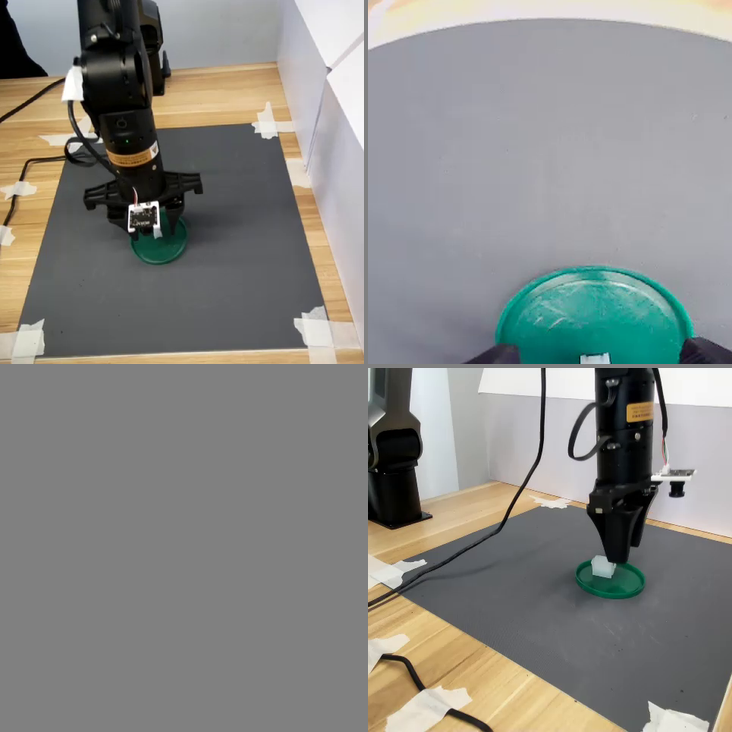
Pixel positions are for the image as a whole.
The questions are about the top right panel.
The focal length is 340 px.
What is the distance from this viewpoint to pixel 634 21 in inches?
5.45

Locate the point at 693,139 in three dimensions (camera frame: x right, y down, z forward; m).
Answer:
(0.059, -0.018, 0.129)

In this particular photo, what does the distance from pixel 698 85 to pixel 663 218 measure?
2.43 inches

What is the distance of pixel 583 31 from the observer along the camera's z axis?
14.1 centimetres

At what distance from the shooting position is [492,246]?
13.6 cm

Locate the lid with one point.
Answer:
[571,321]

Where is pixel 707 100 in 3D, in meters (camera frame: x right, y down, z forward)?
(0.069, -0.036, 0.129)

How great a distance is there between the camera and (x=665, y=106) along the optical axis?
13.2 centimetres

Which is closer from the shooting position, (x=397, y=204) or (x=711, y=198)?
(x=711, y=198)

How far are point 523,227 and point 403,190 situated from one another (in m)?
0.067

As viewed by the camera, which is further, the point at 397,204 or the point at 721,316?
the point at 397,204

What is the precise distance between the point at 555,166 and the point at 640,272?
0.182 feet

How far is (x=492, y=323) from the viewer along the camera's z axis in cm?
13.2

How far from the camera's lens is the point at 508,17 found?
0.149m

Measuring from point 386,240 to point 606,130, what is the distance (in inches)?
4.95

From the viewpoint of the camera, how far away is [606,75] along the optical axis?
137mm

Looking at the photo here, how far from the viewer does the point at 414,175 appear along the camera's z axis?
146mm
